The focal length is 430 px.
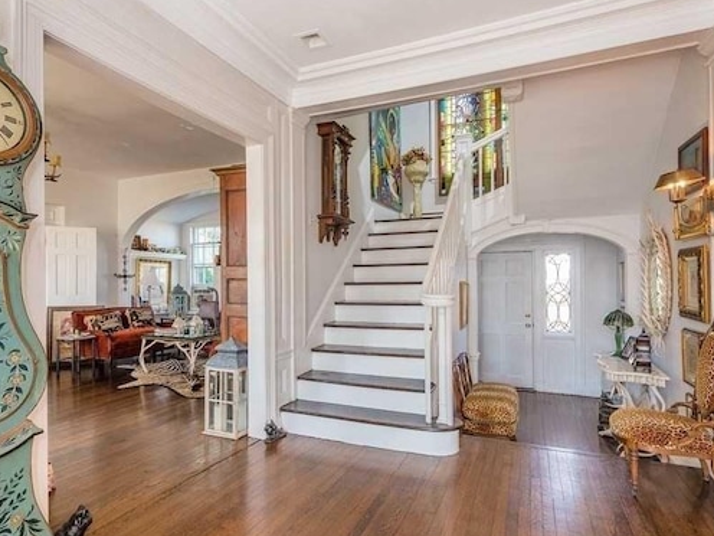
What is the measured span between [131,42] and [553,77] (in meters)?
3.29

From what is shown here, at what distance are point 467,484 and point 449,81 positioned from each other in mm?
2829

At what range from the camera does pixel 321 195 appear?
14.4 ft

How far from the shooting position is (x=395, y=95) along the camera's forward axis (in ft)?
11.6

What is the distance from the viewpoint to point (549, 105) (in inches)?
161

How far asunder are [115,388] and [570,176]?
6039 mm

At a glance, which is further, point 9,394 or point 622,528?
point 622,528

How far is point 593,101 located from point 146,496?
4.69 m

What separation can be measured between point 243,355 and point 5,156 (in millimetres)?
2364

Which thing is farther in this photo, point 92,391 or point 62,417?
point 92,391

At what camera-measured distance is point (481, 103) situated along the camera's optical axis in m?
7.77

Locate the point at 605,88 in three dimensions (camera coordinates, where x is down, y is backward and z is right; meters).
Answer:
(-1.58, -3.78, 2.19)

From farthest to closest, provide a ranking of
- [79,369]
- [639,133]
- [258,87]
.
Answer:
1. [79,369]
2. [639,133]
3. [258,87]

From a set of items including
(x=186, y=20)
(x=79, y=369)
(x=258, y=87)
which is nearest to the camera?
(x=186, y=20)

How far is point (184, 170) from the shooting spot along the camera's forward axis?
24.7ft

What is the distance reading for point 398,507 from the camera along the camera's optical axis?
241cm

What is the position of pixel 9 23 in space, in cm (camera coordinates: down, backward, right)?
(-100, -183, -142)

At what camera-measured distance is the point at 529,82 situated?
12.9 ft

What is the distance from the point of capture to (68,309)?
7087 millimetres

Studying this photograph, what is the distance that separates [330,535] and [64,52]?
2719mm

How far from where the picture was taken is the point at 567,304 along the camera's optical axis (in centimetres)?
670

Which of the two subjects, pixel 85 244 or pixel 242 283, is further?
pixel 85 244

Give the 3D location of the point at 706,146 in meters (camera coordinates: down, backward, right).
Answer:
(-0.85, -2.99, 2.46)
